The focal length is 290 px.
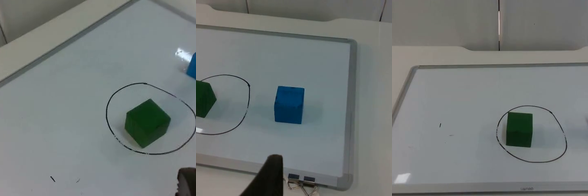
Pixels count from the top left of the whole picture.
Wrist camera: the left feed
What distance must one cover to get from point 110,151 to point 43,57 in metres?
0.267

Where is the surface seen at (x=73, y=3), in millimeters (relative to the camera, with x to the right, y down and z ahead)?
(-66, -253, 795)

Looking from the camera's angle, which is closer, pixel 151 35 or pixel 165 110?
pixel 165 110

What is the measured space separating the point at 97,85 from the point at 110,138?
123 millimetres

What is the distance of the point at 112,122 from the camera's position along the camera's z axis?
52.1 centimetres

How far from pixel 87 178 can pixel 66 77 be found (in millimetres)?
219

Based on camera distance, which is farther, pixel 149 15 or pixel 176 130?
pixel 149 15

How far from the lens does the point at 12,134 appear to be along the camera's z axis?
513 mm

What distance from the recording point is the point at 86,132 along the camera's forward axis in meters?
0.509

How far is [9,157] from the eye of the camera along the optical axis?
19.06 inches

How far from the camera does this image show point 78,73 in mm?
598

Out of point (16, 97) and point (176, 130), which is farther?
point (16, 97)

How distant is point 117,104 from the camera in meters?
0.546

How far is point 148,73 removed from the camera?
59.2 centimetres

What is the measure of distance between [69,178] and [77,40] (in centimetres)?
32.7

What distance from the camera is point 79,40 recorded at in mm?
662

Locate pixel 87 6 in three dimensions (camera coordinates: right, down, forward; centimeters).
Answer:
(-2.7, -22.9, 75.0)
